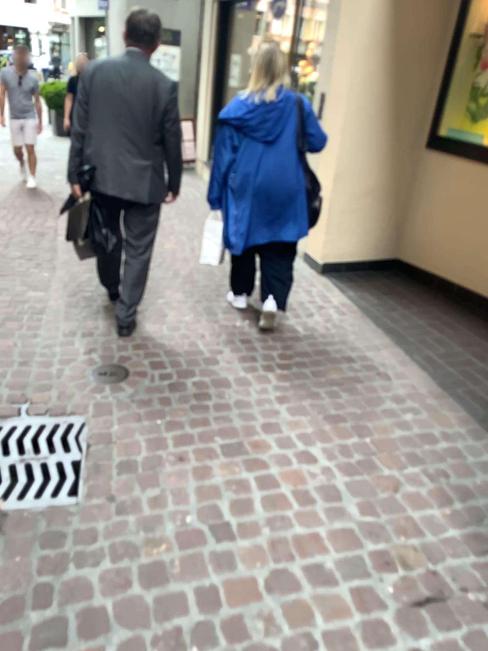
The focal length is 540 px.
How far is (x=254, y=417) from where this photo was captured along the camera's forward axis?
240 cm

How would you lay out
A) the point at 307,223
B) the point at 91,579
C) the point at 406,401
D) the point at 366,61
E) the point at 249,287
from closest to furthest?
the point at 91,579 < the point at 406,401 < the point at 307,223 < the point at 249,287 < the point at 366,61

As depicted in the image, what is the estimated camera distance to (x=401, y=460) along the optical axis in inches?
85.1

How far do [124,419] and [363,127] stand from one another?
291 cm

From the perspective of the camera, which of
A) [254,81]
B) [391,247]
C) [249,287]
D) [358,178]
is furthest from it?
[391,247]

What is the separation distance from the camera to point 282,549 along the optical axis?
1699mm

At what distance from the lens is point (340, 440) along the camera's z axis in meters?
2.28

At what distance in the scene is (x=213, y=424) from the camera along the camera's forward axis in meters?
2.33

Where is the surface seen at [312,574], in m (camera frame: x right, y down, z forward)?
(0.21, 0.77, 1.61)

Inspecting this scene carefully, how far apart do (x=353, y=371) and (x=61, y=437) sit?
1.49m

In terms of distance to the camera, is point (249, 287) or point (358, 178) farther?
point (358, 178)

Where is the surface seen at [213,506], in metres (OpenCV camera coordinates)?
(-0.10, 0.65, 1.86)

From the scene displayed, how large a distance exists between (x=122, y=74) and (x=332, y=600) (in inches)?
95.5

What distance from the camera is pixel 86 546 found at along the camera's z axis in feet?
5.46

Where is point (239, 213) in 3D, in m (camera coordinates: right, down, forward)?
(-0.02, -0.59, 3.02)

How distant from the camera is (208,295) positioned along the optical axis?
147 inches

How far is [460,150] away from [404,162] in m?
0.49

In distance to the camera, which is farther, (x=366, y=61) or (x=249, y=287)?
(x=366, y=61)

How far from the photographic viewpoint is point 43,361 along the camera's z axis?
8.89ft

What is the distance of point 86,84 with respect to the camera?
265cm

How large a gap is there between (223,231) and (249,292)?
0.60 m

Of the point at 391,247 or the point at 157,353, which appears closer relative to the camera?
the point at 157,353

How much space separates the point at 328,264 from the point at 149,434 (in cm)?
262
